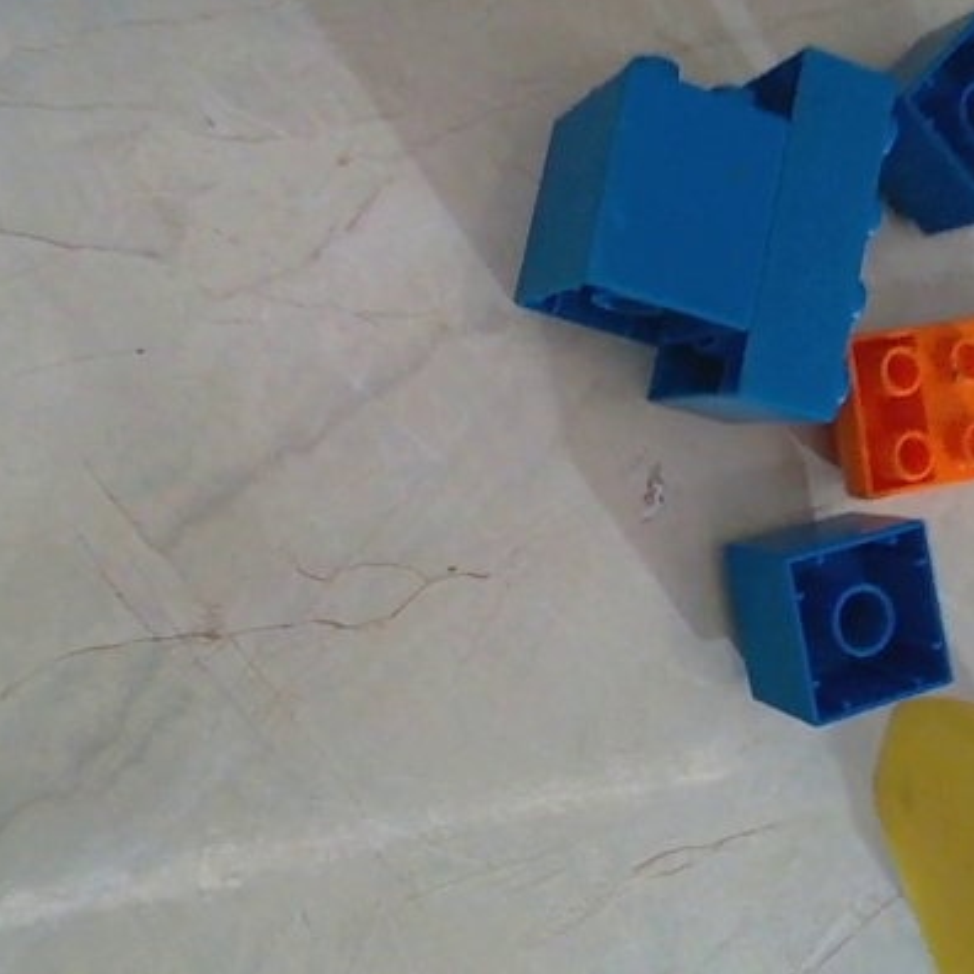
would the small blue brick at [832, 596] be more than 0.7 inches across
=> Yes.
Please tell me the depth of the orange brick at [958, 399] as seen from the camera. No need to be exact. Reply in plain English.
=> About 7 inches from the camera.
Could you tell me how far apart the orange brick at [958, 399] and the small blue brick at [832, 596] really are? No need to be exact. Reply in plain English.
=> Straight line: 2 inches.
